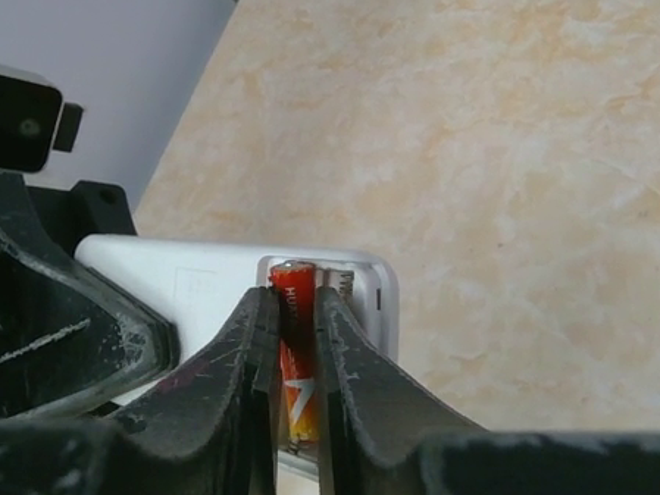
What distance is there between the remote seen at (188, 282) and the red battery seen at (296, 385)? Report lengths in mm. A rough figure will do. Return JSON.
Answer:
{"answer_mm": 49}
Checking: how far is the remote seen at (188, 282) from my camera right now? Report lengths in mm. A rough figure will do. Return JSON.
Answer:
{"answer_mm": 177}
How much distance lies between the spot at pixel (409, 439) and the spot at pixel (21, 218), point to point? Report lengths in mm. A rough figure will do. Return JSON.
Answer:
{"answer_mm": 194}
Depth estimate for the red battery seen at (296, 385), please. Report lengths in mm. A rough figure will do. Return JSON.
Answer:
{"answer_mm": 148}
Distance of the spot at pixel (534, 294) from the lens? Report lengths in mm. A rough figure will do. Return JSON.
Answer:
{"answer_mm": 464}
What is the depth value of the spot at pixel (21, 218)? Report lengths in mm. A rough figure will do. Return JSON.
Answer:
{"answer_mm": 221}
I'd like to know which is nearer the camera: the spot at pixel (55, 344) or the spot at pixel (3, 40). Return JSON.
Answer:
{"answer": "spot at pixel (55, 344)"}
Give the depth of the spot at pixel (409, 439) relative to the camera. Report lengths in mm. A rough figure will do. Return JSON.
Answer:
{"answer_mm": 70}
